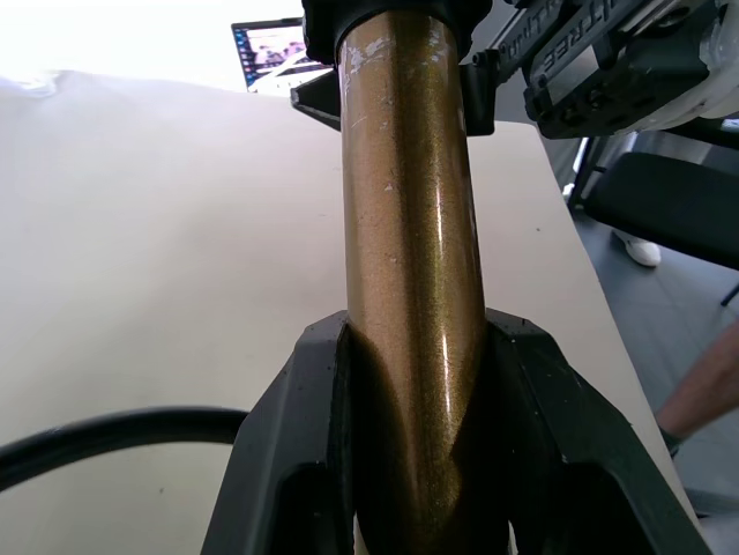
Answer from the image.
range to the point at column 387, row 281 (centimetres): 8.2
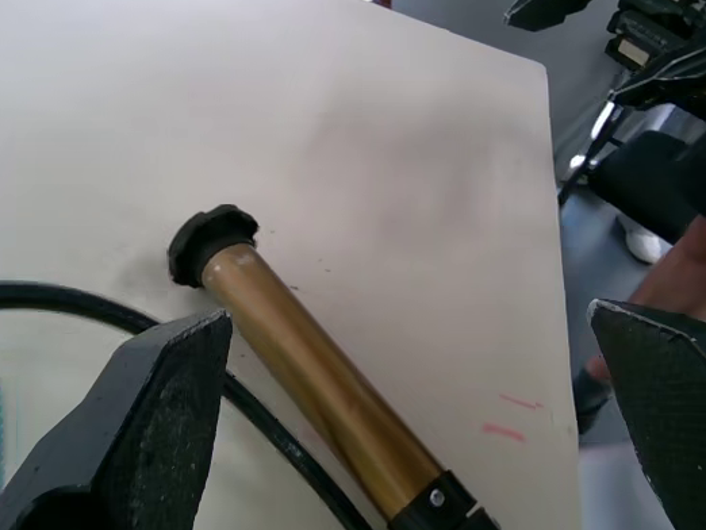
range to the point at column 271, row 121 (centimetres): 37.4
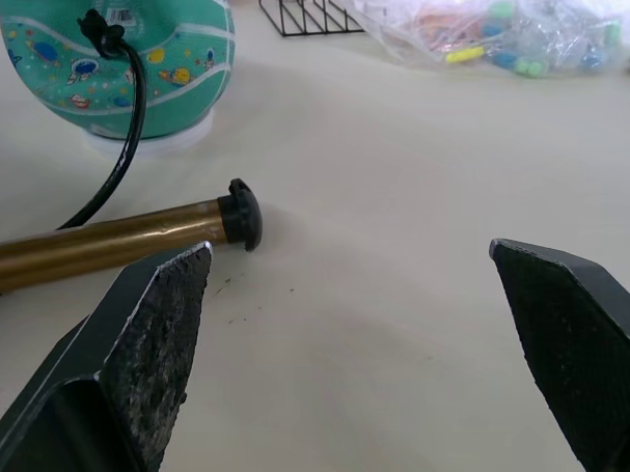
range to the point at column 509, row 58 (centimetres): 46.7
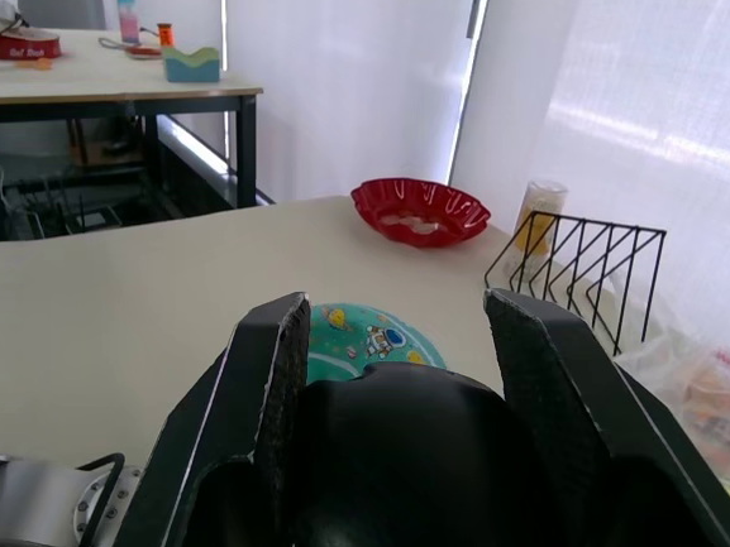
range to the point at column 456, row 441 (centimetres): 7.1
